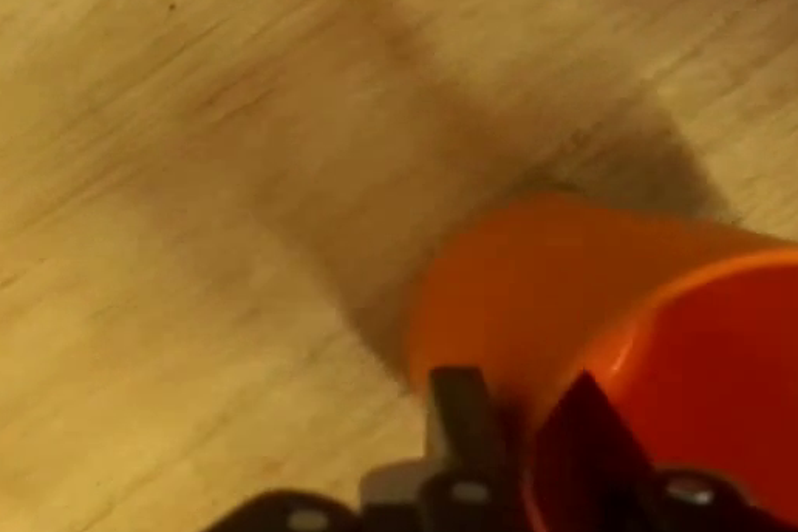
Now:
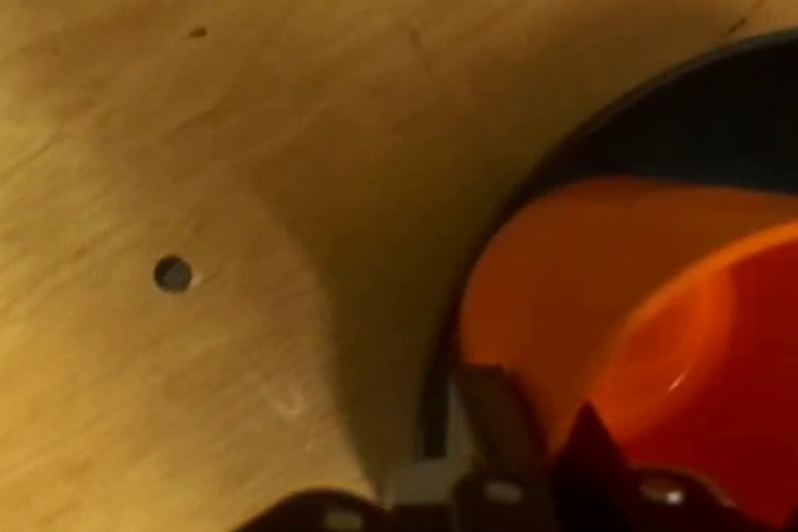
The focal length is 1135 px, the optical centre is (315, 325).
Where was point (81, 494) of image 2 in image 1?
[435, 6]
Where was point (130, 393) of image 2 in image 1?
out of view
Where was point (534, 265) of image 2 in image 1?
moved
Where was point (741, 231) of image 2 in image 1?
moved
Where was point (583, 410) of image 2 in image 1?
on the gripper
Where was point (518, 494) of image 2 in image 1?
on the gripper
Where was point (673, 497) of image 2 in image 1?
on the gripper
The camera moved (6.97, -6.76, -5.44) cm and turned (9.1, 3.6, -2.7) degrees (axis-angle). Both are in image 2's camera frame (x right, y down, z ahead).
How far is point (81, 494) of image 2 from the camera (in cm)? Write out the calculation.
Match in image 1: (435, 6)
Lens distortion: small
Corrected for the turn = (435, 6) rotated by (-9.1, -3.6, 2.7) degrees = (371, 199)
Parallax in y = 199 - 494 = -295 px
Pixels from centre = 199 - 325 = -126 px
Depth = (focal length · move down - pixels from centre · move ahead) / parallax = (1135 · (-6.76) - (-126) · (-5.44)) / (-295) = (-7672.6 - 685.44) / (-295) = -8358.04 / (-295) = 28.3 cm
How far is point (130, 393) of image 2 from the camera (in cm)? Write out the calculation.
Match in image 1: out of view, so can't triangulate
Estimated depth ≈ 28.0 cm
